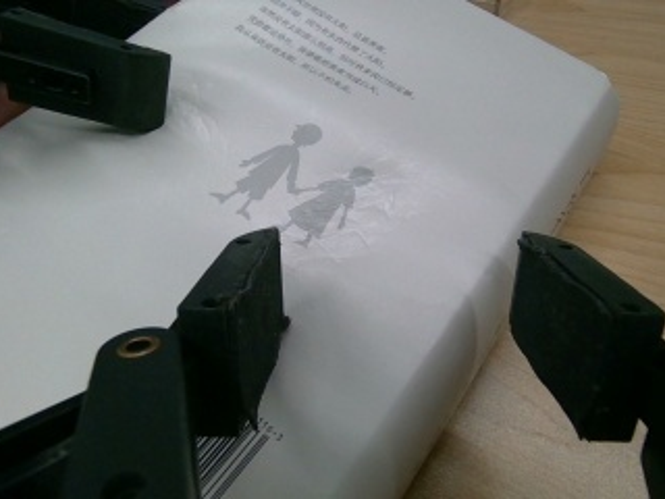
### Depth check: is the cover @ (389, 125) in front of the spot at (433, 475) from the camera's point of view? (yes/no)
No

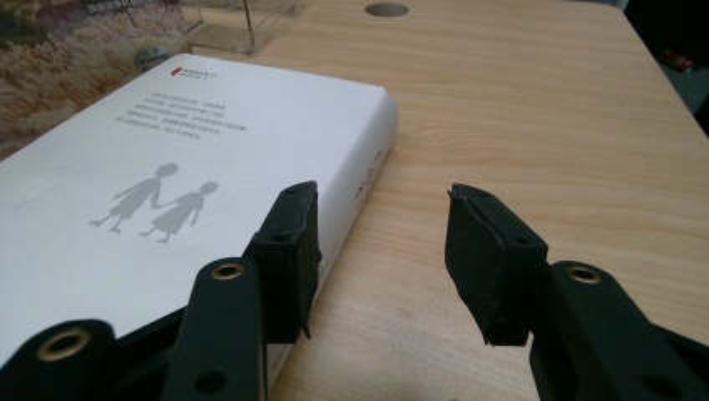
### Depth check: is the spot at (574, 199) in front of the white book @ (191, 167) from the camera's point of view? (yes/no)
No

